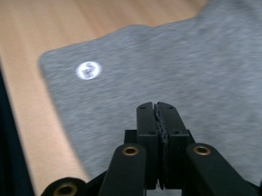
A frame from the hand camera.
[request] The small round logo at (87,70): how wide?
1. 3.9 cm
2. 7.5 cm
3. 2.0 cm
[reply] 3.
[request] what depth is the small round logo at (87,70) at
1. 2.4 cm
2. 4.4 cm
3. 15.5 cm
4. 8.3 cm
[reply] 3.
